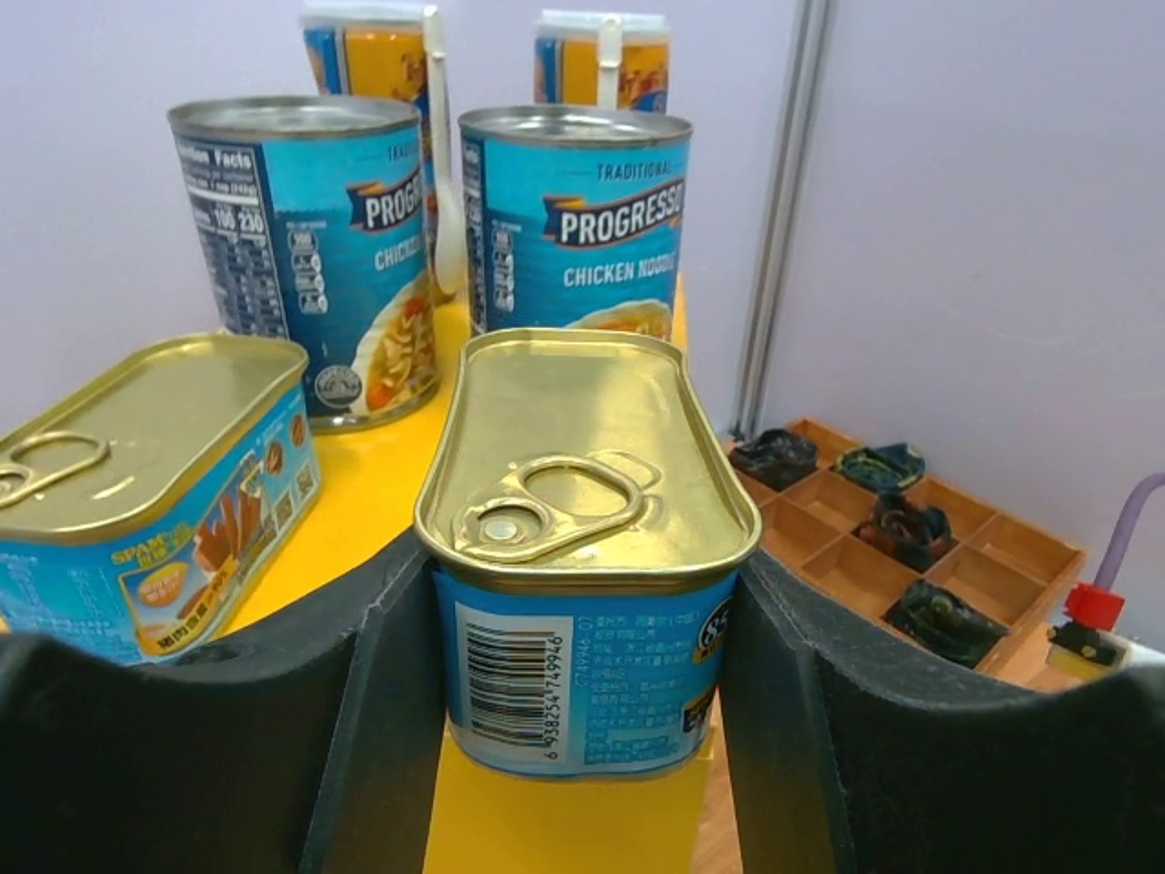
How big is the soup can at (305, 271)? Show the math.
Physical size ~ 13.5 cm
Opposite edges: (292, 96), (317, 427)
Size in the image = sqrt((317 - 292)**2 + (427 - 96)**2) = 332 px
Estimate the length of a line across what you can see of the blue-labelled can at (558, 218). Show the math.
Physical size ~ 7.8 cm
Opposite edges: (467, 216), (682, 223)
Size in the image = sqrt((682 - 467)**2 + (223 - 216)**2) = 215 px
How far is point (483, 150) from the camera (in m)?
0.24
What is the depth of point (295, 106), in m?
0.28
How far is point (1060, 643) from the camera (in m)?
0.35
